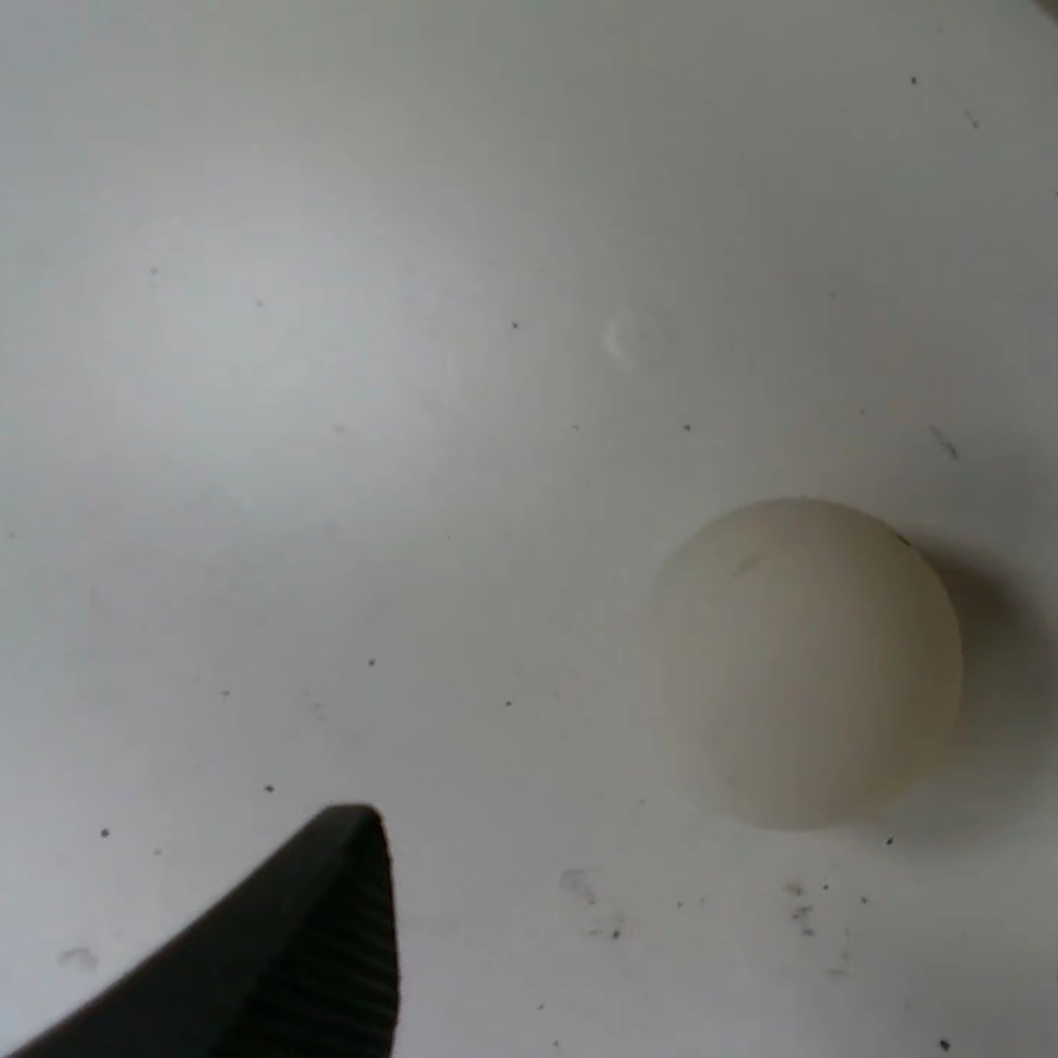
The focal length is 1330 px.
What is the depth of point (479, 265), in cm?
19.9
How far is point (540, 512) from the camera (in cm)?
19.5
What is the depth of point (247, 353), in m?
0.207
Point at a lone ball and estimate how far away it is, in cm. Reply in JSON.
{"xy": [805, 661], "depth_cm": 15.0}
